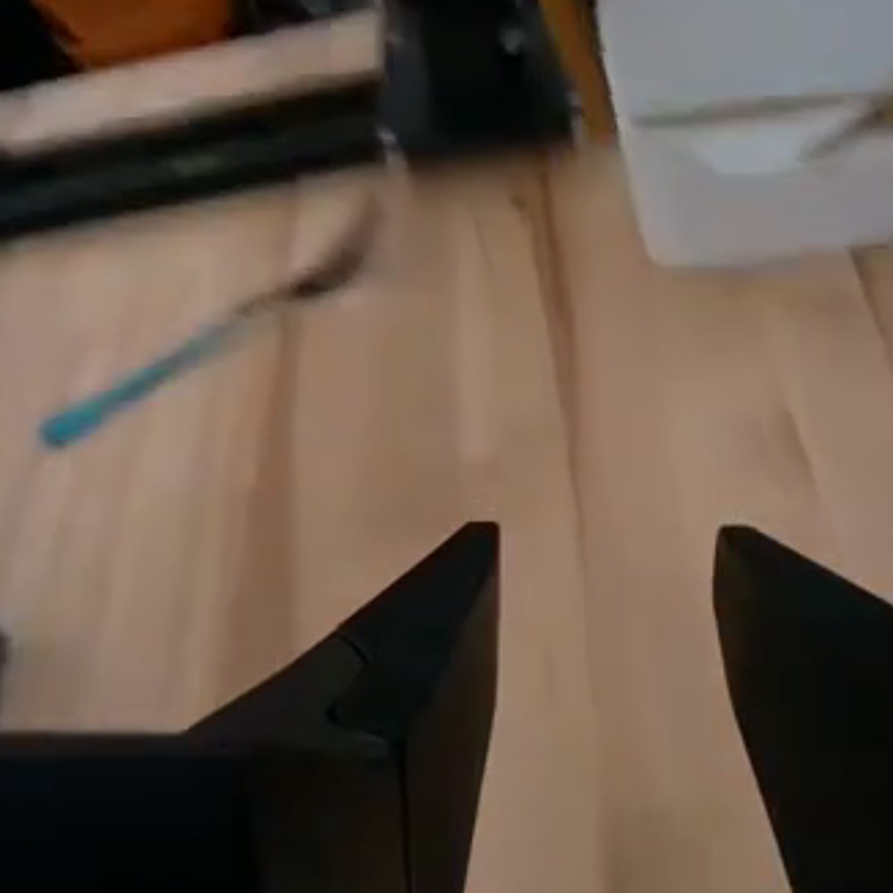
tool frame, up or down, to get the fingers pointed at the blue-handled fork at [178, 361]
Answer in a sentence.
In the end effector's frame, the vertical direction toward the blue-handled fork at [178, 361] is down.
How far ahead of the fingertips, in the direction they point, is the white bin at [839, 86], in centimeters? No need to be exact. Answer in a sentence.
Depth-wise, along the approach, the white bin at [839, 86] lies in front of the fingers by 38 cm.
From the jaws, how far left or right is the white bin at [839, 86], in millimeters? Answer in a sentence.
The lateral move that lines the hand up with the white bin at [839, 86] is 138 mm right.
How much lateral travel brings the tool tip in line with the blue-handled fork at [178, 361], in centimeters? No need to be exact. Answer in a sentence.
The side-to-side move that centers the gripper on the blue-handled fork at [178, 361] is 20 cm left.
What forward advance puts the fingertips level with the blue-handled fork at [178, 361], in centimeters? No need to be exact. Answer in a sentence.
Only counting the approach direction, the blue-handled fork at [178, 361] is forward of the fingertip plane by 33 cm.
